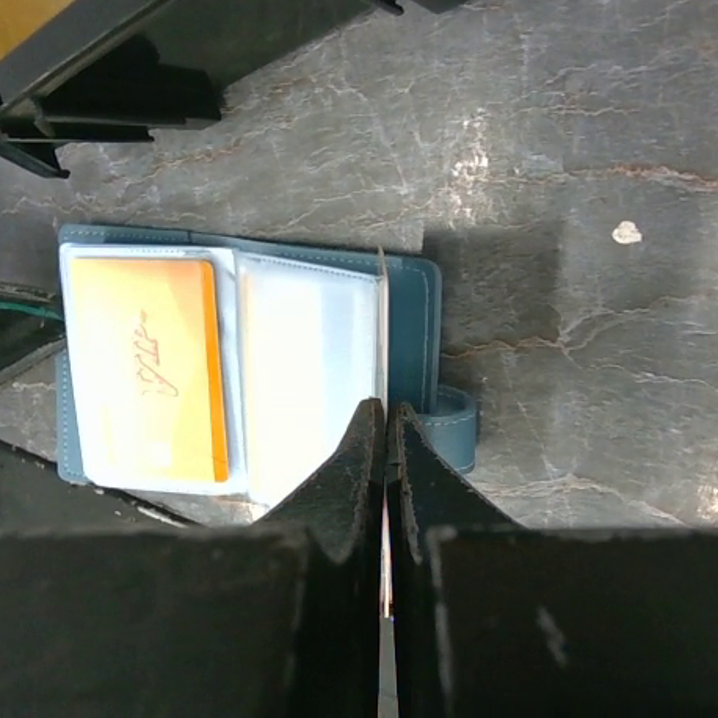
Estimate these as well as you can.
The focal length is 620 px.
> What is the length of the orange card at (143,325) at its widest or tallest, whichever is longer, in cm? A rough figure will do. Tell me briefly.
9 cm end to end.
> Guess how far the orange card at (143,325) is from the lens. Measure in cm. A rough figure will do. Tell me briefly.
The depth is 22 cm.
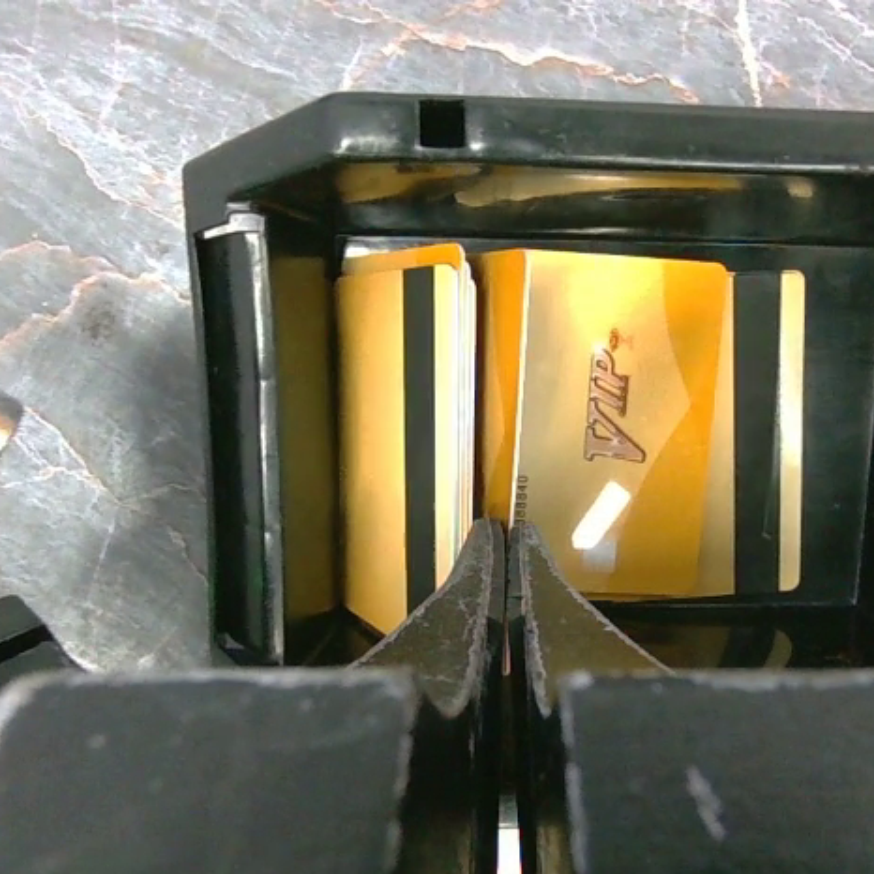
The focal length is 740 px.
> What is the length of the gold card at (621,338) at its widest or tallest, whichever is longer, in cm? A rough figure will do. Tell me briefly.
8 cm end to end.
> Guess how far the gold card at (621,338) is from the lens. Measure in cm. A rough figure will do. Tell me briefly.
The depth is 17 cm.
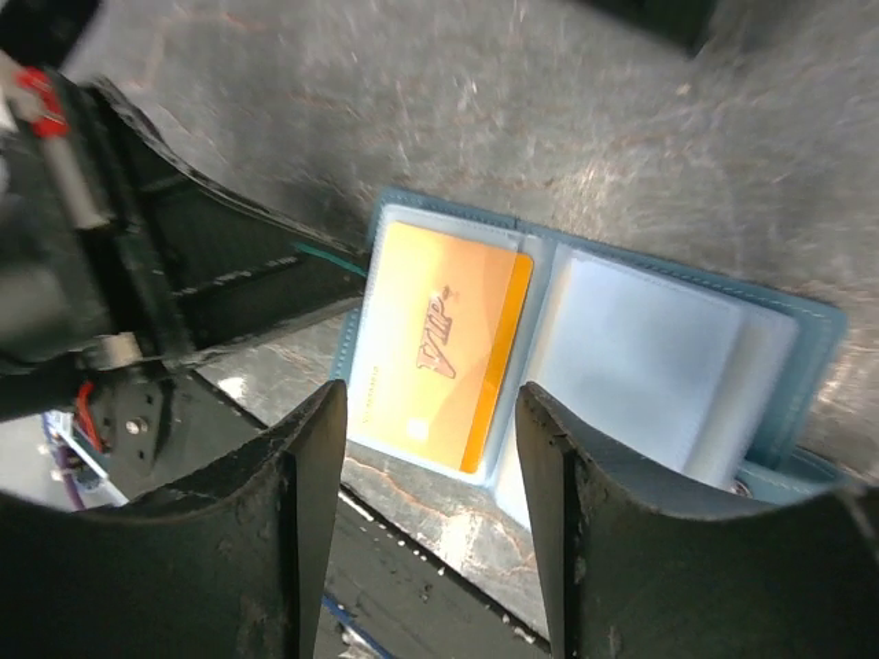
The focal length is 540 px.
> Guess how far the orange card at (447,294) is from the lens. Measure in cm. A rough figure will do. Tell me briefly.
The depth is 19 cm.
